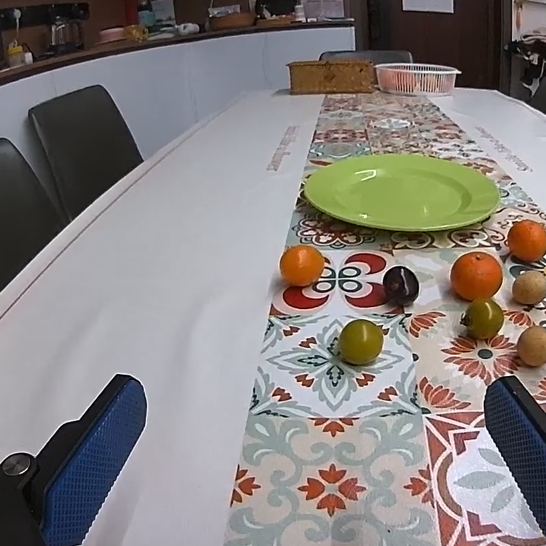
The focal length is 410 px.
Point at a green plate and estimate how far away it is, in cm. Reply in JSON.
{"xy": [385, 191], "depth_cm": 47.2}
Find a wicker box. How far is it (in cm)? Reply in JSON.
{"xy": [310, 76], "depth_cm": 114.6}
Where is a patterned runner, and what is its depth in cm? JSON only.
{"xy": [385, 542], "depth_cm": 15.3}
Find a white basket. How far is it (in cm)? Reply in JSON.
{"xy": [407, 79], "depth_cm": 108.9}
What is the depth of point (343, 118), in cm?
85.4
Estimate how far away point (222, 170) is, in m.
0.599
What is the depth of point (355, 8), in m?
2.033
